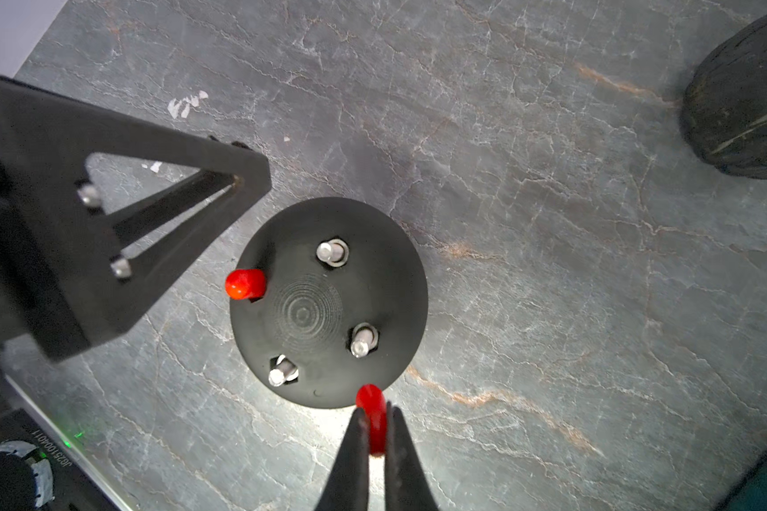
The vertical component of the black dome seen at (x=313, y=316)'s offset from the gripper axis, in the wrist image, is 0.3 in up.
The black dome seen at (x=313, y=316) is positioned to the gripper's left.
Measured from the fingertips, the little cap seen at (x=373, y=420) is 0.3 in away.
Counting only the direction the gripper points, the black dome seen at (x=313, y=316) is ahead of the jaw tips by 1.8 in.
